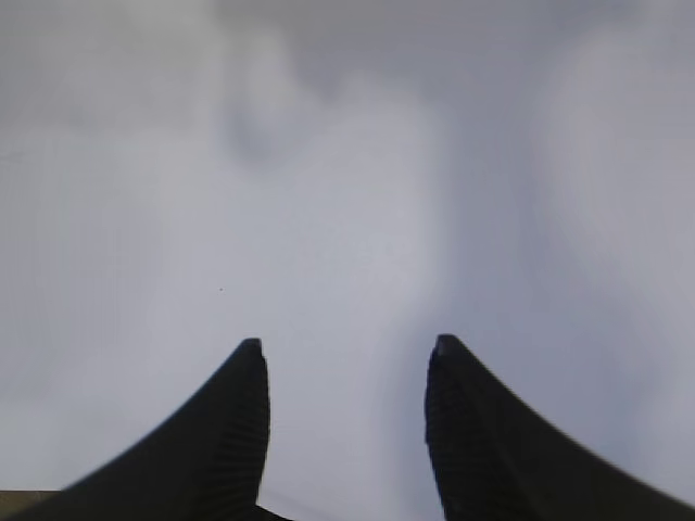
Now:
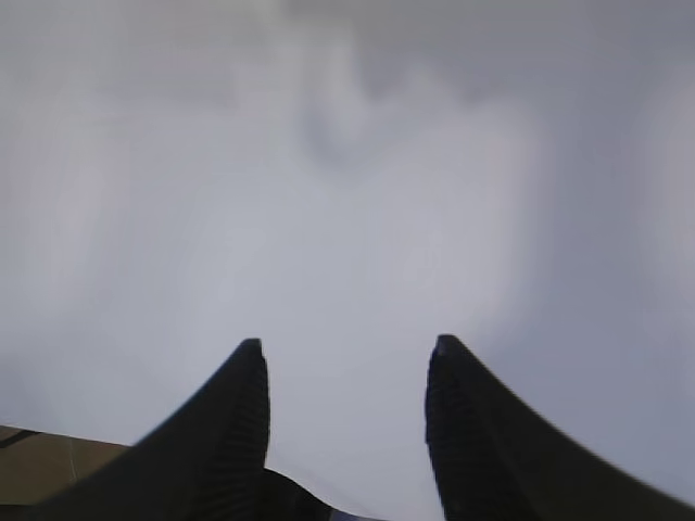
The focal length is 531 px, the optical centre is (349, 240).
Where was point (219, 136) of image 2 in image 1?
[106, 162]
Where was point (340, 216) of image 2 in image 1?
[243, 228]
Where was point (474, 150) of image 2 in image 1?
[362, 146]
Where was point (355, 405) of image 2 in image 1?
[290, 414]
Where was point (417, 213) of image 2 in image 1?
[318, 215]
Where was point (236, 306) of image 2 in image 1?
[154, 333]
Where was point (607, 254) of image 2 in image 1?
[503, 231]
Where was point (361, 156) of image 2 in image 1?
[253, 166]
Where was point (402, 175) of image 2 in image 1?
[297, 179]
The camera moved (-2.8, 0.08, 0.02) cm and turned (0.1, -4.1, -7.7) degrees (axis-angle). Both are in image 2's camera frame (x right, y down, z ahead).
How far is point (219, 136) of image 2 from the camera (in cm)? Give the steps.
Match in image 1: (106, 162)
Lens distortion: small
With the camera's turn undone = (106, 162) rotated by (-0.1, 4.1, 7.7) degrees = (163, 137)
Shift in x = 163 - 219 = -56 px
Pixels from centre = 163 - 349 = -186 px
Depth = (focal length · move right - pixels from centre · move ahead) / shift = (531 · (-2.8) - (-186) · 0.02) / (-56) = (-1486.8 - (-3.72)) / (-56) = -1483.08 / (-56) = 26.5 cm
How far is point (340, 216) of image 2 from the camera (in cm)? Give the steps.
Match in image 1: (243, 228)
Lens distortion: small
With the camera's turn undone = (243, 228) rotated by (-0.1, 4.1, 7.7) degrees = (284, 218)
Shift in x = 284 - 340 = -56 px
Pixels from centre = 284 - 349 = -65 px
Depth = (focal length · move right - pixels from centre · move ahead) / shift = (531 · (-2.8) - (-65) · 0.02) / (-56) = (-1486.8 - (-1.3)) / (-56) = -1485.5 / (-56) = 26.5 cm
